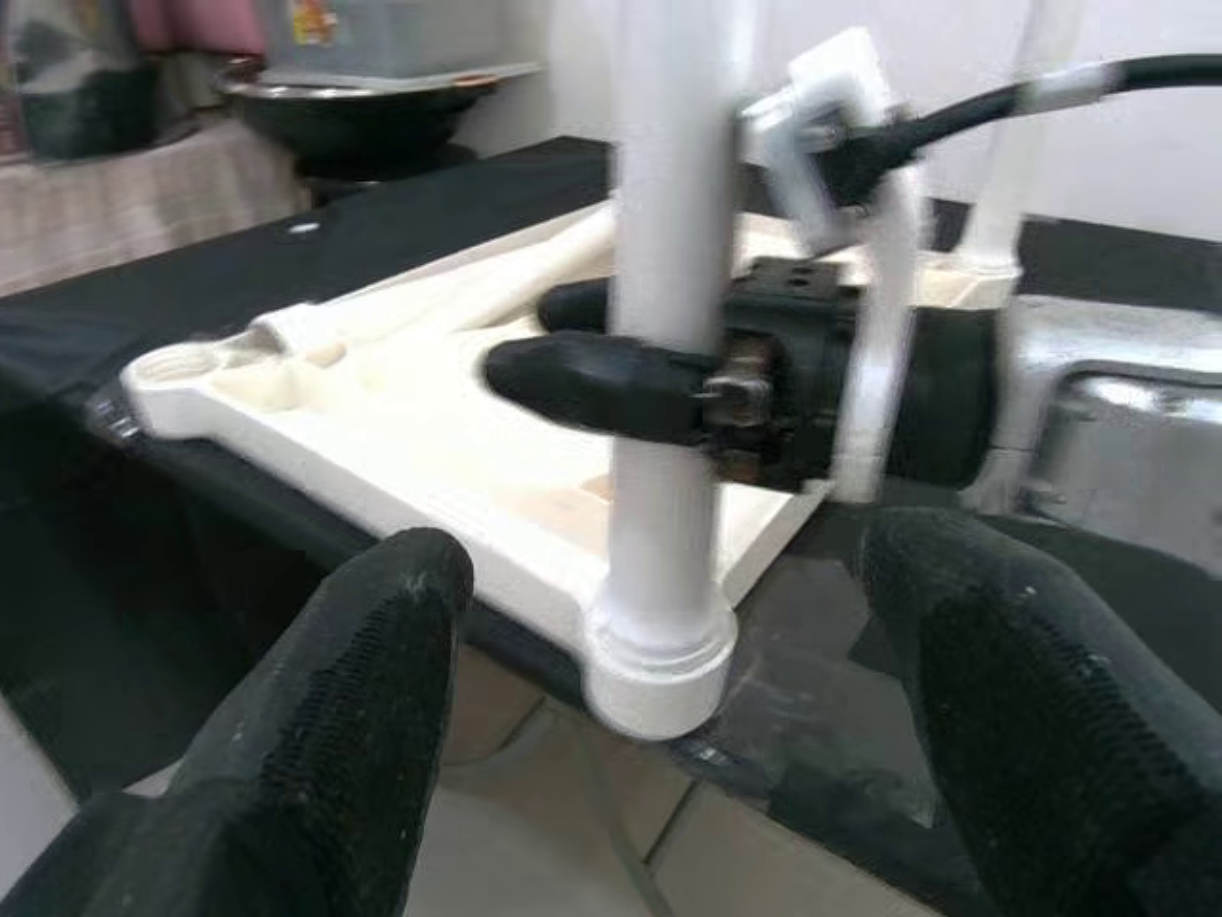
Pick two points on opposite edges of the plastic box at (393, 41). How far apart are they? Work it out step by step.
Physical size: about 28.4 cm
Opposite edges: (268, 41), (499, 41)
Size in pixels = 499 - 268 = 231 px
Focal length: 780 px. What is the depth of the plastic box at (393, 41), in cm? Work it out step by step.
Distance = focal length * physical size / size in pixels = 780 * 28.4 / 231 = 95.9 cm
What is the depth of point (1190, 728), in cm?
5.9
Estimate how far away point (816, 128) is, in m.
0.161
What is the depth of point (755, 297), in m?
0.198
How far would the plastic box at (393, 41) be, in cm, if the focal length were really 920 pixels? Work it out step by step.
Distance = focal length * physical size / size in pixels = 920 * 28.4 / 231 = 113.1 cm
